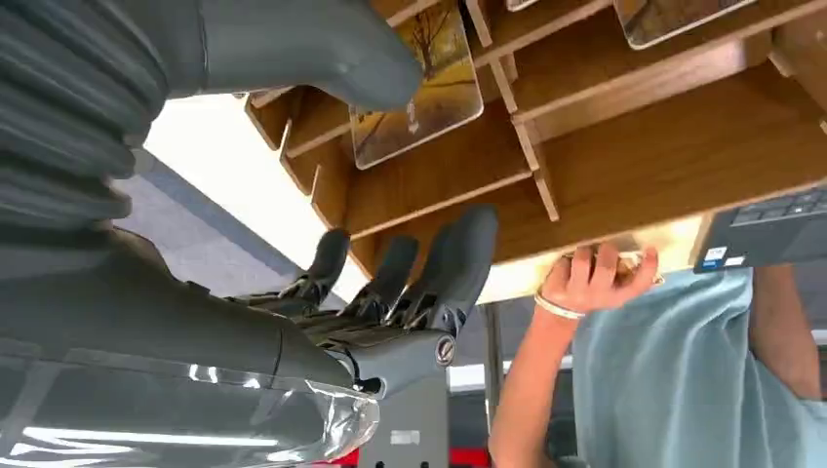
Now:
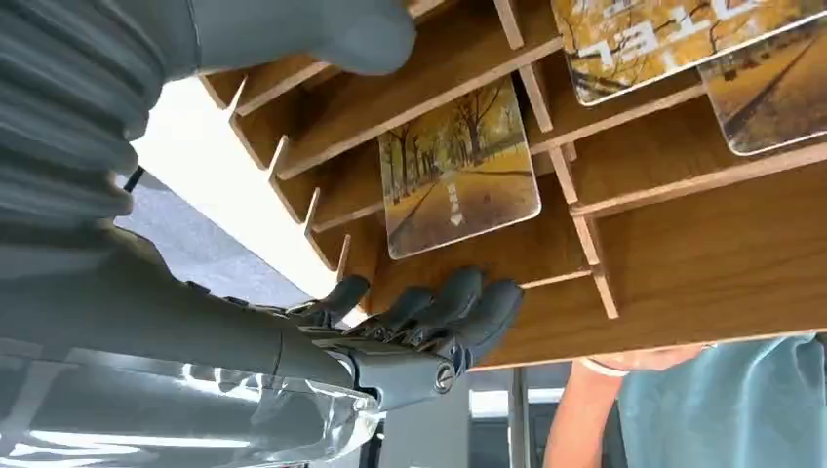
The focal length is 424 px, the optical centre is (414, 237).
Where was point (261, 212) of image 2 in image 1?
[234, 168]
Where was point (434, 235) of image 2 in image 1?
[394, 143]
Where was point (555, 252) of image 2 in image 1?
[503, 163]
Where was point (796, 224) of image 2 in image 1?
[701, 130]
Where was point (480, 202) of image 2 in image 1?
[433, 111]
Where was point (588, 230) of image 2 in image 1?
[528, 137]
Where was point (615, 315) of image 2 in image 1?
[556, 217]
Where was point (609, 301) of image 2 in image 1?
[549, 203]
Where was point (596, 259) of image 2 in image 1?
[536, 164]
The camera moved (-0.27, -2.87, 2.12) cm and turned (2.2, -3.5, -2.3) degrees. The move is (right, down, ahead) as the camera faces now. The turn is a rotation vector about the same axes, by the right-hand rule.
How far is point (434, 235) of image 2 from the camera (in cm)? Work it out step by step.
Match in image 1: (394, 143)
Lens distortion: small
With the camera's turn undone = (394, 143) rotated by (-2.2, 3.5, 2.3) degrees = (423, 160)
Disparity in y = 160 - 235 = -75 px
Pixels from centre = 160 - 237 = -77 px
Depth = (focal length · move down - pixels from centre · move ahead) / disparity = (424 · (-2.87) - (-77) · 2.12) / (-75) = (-1216.88 - (-163.24)) / (-75) = -1053.64 / (-75) = 14.0 cm
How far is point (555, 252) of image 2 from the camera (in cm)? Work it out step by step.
Match in image 1: (503, 163)
Lens distortion: small
With the camera's turn undone = (503, 163) rotated by (-2.2, 3.5, 2.3) degrees = (532, 183)
Disparity in y = 183 - 252 = -69 px
Pixels from centre = 183 - 237 = -54 px
Depth = (focal length · move down - pixels from centre · move ahead) / disparity = (424 · (-2.87) - (-54) · 2.12) / (-69) = (-1216.88 - (-114.48)) / (-69) = -1102.4 / (-69) = 16.0 cm
